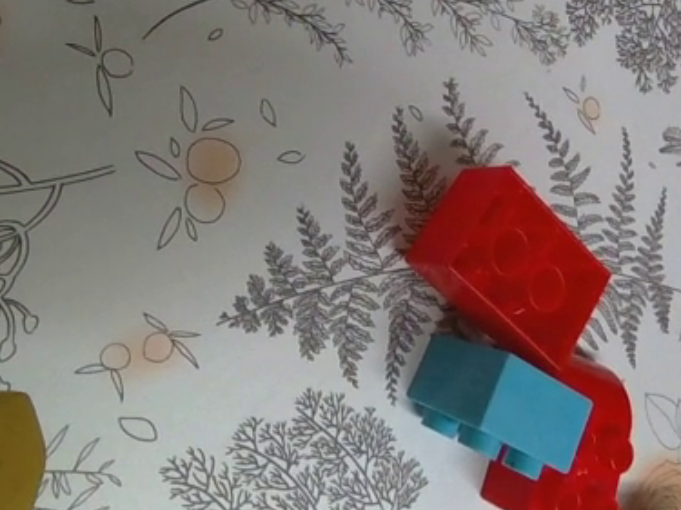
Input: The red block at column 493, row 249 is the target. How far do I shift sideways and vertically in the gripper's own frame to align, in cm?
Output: 2.7 cm right, 2.5 cm down
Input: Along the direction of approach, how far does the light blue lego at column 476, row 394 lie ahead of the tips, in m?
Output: about 0.057 m
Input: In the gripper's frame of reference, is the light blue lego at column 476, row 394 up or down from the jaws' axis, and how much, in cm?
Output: 5.1 cm down
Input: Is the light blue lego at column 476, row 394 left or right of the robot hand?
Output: right
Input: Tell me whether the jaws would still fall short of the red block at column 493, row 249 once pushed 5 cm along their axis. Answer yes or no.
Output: yes
